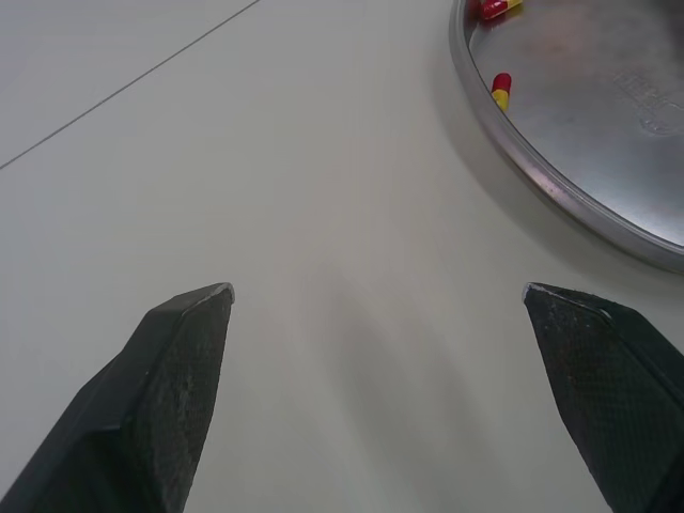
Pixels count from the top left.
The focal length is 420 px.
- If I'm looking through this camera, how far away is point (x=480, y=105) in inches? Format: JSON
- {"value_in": 6.5}
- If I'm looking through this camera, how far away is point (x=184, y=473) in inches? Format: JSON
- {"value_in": 2.7}
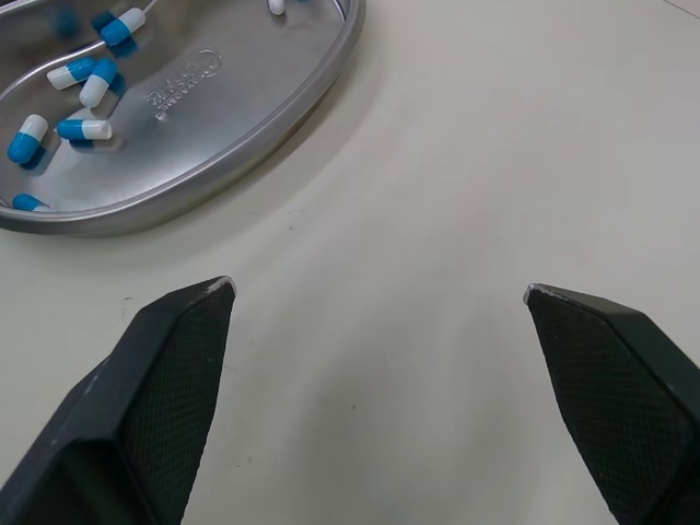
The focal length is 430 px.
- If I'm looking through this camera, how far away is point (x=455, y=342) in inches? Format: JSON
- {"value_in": 5.3}
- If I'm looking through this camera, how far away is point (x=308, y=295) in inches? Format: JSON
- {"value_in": 5.7}
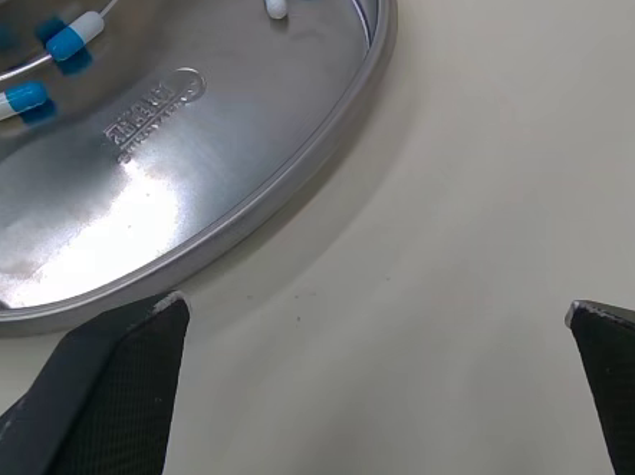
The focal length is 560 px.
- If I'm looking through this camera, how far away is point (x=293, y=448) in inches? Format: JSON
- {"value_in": 5.4}
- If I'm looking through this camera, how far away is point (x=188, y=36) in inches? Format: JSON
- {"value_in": 7.8}
